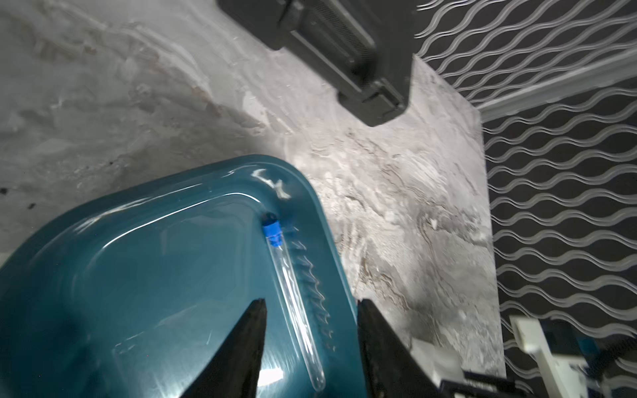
### How far in front of the tool tip does the blue cap located at (x=273, y=232) sit along the tool axis, ignoring sideways offset? (Unit: mm) Roughly is fine. Use a full sentence.
The remaining forward travel before the fingers are even with the blue cap located at (x=273, y=232) is 102 mm.

### How far in front of the tool tip does the teal tray located at (x=129, y=288) sit along the tool axis, ignoring sideways offset? (Unit: mm) Roughly is fine. Use a full sentence.
The remaining forward travel before the fingers are even with the teal tray located at (x=129, y=288) is 41 mm.

### Give me the side offset to the blue cap located at (x=273, y=232), measured from the fingertips. (Unit: mm) Roughly is fine. Use a full sentence.
The left/right displacement of the blue cap located at (x=273, y=232) relative to the tool tip is 37 mm to the left.

### If you want to line up with the teal tray located at (x=129, y=288), is it a left or a right move? Use a full sentence.
With respect to the fingers, the teal tray located at (x=129, y=288) is located on the left.

